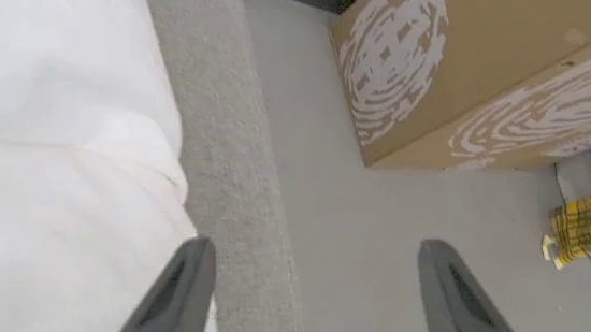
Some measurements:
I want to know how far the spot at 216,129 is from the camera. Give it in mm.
about 226 millimeters
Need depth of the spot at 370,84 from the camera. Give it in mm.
about 759 millimeters
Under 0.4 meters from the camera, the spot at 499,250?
no
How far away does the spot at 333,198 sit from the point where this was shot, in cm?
about 73.0 centimeters
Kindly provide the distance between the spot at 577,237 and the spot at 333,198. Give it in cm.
about 58.5 centimeters
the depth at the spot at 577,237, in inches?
about 39.9 inches
